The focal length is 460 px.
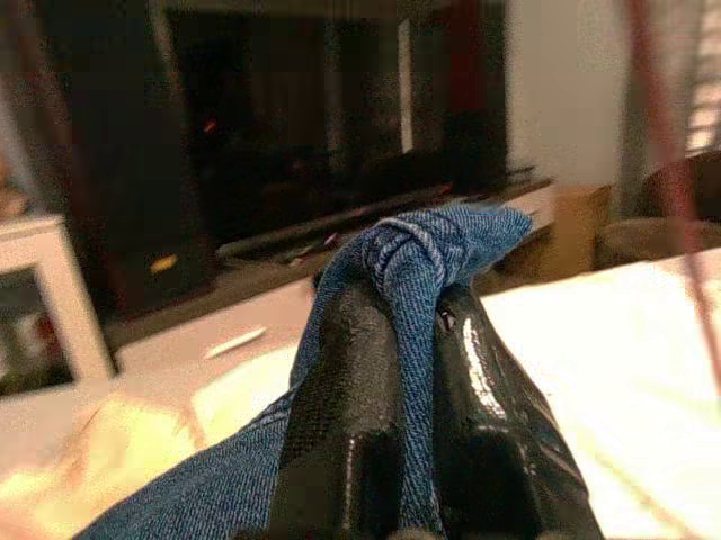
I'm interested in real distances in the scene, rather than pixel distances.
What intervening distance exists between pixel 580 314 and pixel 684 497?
1.062ft

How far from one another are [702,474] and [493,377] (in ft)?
1.087

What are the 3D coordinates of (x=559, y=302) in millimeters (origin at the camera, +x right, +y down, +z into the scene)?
(268, 46, 632)

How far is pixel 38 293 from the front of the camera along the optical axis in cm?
95.3

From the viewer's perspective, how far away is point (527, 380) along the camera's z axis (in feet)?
0.217

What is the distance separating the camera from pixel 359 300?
7.4 cm

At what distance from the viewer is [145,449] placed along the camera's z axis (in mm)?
369

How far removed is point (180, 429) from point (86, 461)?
0.079m

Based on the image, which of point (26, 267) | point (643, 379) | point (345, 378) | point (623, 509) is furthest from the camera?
point (26, 267)

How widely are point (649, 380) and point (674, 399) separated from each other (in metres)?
0.035

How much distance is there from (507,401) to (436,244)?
0.032 m

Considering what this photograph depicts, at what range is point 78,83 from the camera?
93.6 centimetres

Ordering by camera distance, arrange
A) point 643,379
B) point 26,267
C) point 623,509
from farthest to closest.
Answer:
point 26,267
point 643,379
point 623,509

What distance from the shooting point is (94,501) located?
32.2 cm

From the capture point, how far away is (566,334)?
21.51 inches

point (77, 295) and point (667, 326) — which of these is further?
point (77, 295)

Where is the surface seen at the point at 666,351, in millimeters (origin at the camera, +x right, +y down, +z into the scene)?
(314, 86, 474)

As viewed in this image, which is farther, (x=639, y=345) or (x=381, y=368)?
(x=639, y=345)

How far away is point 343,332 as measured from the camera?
6.8 cm

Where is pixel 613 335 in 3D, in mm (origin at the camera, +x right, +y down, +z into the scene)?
(286, 77, 524)

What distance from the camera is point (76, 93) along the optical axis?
937 millimetres

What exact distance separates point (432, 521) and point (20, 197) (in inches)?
54.22
